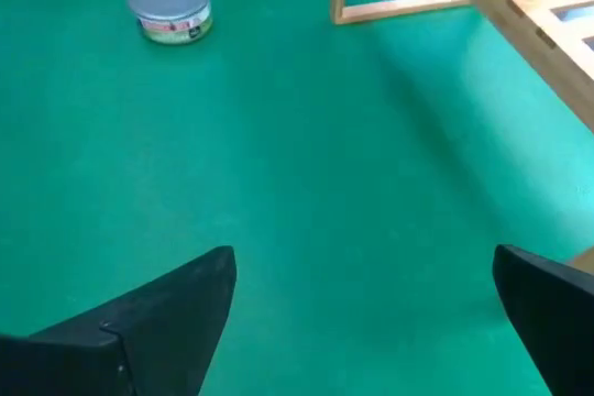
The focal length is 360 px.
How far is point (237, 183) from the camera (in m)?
0.321
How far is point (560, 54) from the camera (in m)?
0.183
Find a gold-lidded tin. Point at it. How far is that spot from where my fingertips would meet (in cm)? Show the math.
Where the fingertips would meet: pixel (367, 260), depth ≈ 10.9 cm
Gold-lidded tin: pixel (175, 20), depth ≈ 38.5 cm
Ahead = object depth - fingertip depth = 38.5 - 10.9 = 27.6 cm
Right of the fingertips ≈ -18.2 cm
Down from the fingertips ≈ -21.4 cm
Total distance = √(ahead² + right² + down²) = √(27.6² + (-18.2)² + (-21.4)²) = 39.4 cm
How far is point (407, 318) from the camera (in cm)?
27.5
